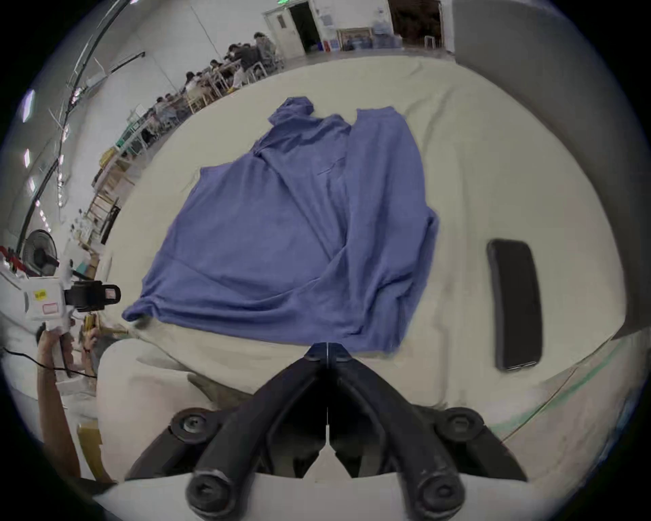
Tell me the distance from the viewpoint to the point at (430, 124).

27.3 cm.

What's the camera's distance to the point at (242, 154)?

36.8 cm.

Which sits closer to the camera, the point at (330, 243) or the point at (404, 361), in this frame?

The point at (404, 361).

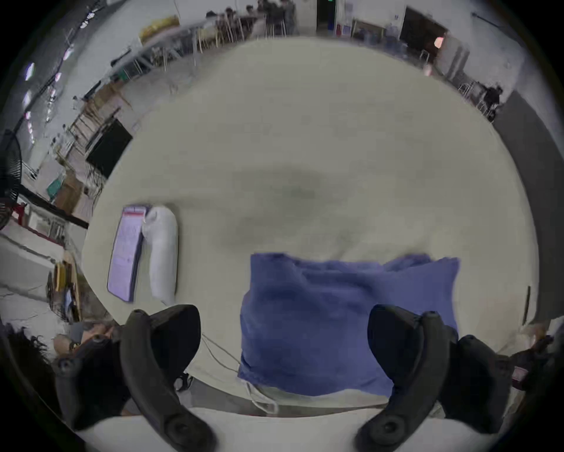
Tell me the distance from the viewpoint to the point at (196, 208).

24.4 cm.

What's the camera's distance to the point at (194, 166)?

27.3 cm.

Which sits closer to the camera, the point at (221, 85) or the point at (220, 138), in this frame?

The point at (220, 138).

